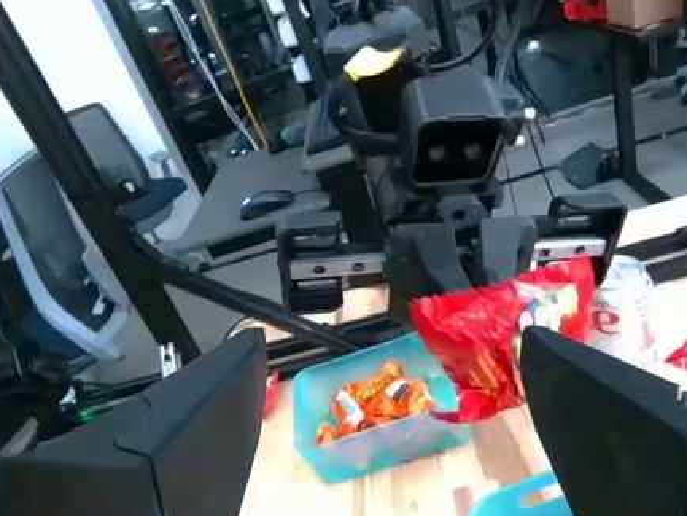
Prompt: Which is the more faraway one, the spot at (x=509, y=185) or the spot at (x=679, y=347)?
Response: the spot at (x=509, y=185)

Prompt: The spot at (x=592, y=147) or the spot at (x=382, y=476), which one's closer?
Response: the spot at (x=382, y=476)

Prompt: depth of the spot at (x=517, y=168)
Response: 3.06 meters

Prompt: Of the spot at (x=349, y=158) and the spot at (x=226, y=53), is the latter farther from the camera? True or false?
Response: true

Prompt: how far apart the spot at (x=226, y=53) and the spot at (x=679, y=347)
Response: 3.27 meters

